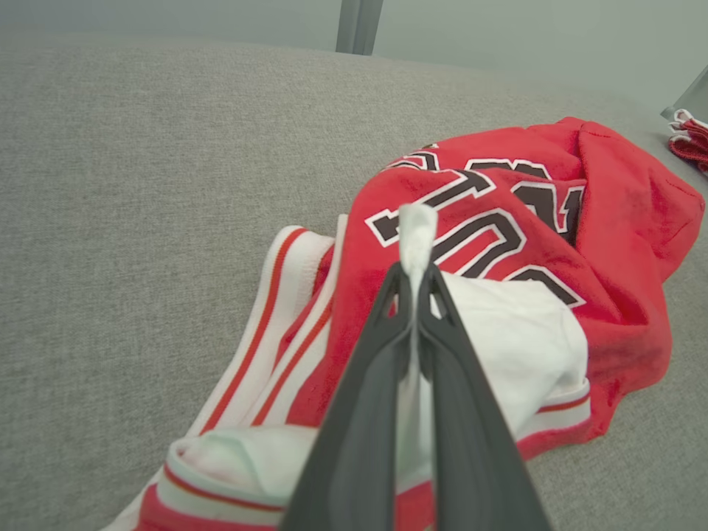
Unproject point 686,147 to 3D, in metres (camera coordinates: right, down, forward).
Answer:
(0.397, -0.141, 0.370)

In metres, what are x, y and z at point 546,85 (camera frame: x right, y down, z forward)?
(0.253, -0.238, 0.434)

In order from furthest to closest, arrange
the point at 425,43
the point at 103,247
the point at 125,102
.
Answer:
the point at 425,43, the point at 125,102, the point at 103,247

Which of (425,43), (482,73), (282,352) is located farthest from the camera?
(425,43)

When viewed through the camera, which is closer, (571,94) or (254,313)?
(254,313)

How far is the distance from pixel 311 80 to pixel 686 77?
1185mm

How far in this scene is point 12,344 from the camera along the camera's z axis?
0.141 meters

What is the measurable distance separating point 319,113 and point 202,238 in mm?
138

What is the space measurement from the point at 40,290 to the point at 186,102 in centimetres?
14.9

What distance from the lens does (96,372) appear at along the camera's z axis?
0.141m

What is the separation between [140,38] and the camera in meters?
0.300

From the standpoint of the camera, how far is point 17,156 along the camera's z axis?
7.60 inches

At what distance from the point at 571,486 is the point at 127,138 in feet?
0.947

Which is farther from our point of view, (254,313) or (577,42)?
(577,42)

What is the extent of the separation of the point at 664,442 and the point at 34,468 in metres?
0.271

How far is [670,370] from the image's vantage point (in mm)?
190

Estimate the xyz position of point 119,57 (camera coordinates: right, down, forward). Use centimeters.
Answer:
(-17.0, -15.1, 27.0)

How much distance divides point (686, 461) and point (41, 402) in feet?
0.955

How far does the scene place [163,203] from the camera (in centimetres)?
18.9

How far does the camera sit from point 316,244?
153mm

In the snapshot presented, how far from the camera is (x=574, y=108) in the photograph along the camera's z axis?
0.393 meters

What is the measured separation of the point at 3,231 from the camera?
166 millimetres

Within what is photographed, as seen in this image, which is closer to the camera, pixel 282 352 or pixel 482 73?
pixel 282 352
